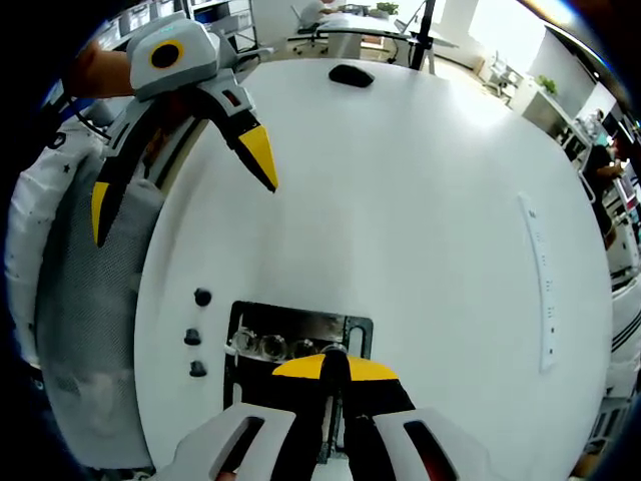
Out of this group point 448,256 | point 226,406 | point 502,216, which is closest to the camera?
point 226,406

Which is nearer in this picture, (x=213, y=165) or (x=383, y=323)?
(x=383, y=323)

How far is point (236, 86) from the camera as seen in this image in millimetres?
118

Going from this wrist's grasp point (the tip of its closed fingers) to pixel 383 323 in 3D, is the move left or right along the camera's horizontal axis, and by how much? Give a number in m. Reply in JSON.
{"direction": "right", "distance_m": 0.046}

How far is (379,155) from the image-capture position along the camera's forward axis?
0.261 m

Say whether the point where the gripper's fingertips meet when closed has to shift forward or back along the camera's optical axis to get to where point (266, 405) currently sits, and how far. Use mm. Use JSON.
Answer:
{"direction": "back", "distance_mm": 66}

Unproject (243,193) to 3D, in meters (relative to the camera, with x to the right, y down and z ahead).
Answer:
(-0.106, -0.078, 0.238)

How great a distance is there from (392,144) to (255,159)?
222mm

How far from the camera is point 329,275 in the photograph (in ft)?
0.682

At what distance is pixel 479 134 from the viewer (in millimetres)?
303

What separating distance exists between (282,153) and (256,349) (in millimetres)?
240

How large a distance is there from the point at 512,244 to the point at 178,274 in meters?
0.444

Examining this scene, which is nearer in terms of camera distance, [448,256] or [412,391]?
[412,391]

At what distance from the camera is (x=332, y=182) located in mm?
244

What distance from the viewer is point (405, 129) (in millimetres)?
285

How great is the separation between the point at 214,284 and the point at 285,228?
0.098 meters

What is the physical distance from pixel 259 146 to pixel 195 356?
211mm

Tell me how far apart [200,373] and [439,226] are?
308 millimetres

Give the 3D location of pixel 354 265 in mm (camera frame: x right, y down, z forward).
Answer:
(23, 8, 212)

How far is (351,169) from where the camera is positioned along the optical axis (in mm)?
251

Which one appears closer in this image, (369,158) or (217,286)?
(217,286)

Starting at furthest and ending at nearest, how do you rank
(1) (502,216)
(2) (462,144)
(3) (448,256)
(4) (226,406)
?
(2) (462,144), (1) (502,216), (3) (448,256), (4) (226,406)

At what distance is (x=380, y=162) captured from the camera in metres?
0.257

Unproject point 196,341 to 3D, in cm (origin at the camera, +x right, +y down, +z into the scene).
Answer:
(-13.6, 8.6, 17.4)

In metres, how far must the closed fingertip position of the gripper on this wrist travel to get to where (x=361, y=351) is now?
0.067

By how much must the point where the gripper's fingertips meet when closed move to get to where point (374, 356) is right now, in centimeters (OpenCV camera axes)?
(3.7, 3.2, 5.8)

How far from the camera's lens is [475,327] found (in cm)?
19.0
